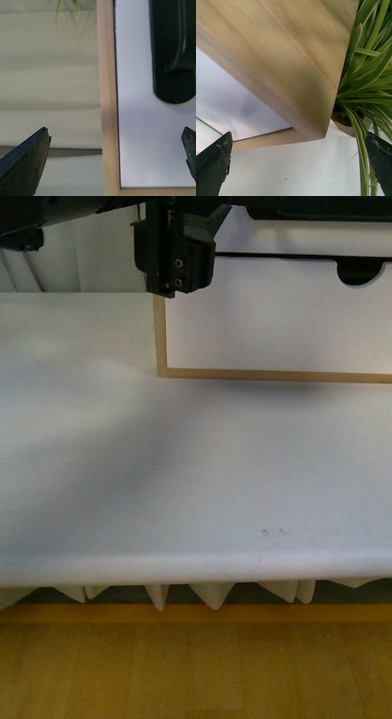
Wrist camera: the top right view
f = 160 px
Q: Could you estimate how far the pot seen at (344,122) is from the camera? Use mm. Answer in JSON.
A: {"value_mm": 246}
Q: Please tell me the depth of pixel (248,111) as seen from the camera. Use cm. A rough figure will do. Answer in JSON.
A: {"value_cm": 9}
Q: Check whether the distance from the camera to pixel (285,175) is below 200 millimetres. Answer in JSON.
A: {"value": false}
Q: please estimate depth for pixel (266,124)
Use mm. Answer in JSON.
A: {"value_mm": 91}
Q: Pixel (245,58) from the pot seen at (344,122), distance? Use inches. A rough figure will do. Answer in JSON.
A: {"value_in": 8}
